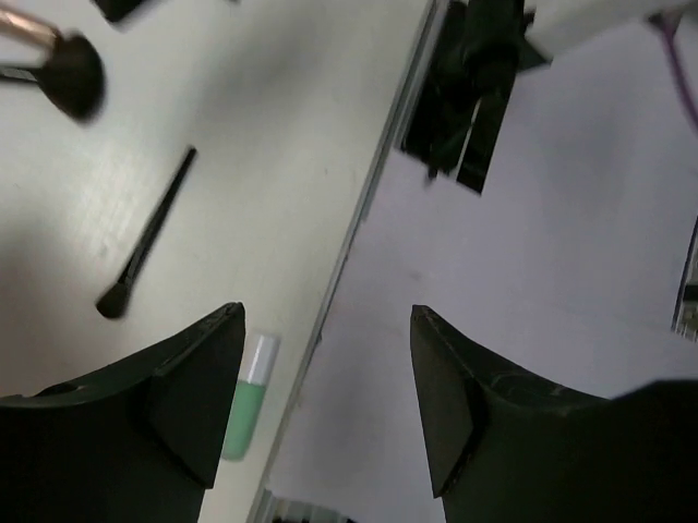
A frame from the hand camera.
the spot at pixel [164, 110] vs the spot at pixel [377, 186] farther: spot at pixel [377, 186]
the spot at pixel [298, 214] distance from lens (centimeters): 43.7
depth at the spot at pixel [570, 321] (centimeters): 55.0
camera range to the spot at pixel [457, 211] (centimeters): 49.5
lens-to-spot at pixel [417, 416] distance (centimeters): 47.2
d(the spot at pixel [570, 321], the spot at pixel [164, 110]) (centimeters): 53.3
